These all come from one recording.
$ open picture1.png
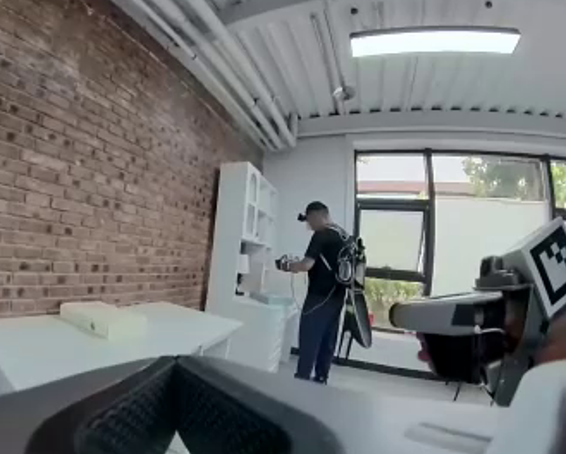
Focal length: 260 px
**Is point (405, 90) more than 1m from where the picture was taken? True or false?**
True.

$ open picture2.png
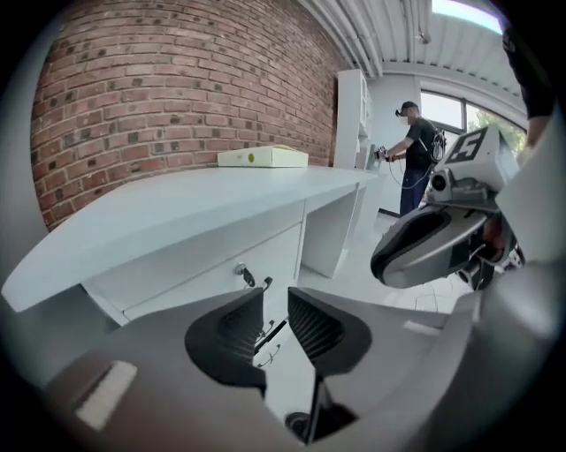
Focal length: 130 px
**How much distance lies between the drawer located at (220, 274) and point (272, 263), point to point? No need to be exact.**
0.1m.

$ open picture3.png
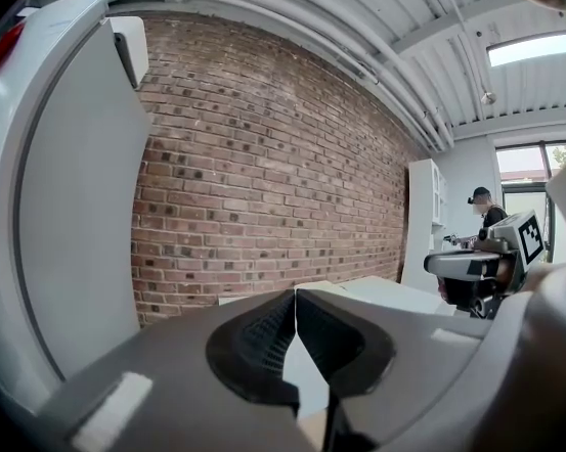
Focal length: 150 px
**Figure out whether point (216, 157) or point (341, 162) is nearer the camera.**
Point (216, 157).

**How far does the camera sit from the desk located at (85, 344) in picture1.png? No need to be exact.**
0.7m.

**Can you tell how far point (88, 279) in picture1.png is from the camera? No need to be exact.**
1.0m.

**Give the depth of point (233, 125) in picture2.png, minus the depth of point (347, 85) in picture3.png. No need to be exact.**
-0.4m.

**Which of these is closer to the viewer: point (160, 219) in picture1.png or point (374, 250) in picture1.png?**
Point (160, 219) in picture1.png.

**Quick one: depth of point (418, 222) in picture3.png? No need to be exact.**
1.2m.

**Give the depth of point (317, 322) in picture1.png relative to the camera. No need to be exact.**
1.8m.

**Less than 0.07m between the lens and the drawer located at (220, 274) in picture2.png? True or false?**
False.

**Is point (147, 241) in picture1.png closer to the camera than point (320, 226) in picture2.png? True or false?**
False.

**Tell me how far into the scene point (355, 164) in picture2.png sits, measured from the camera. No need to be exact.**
1.6m.

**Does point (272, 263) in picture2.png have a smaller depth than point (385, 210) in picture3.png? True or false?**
True.

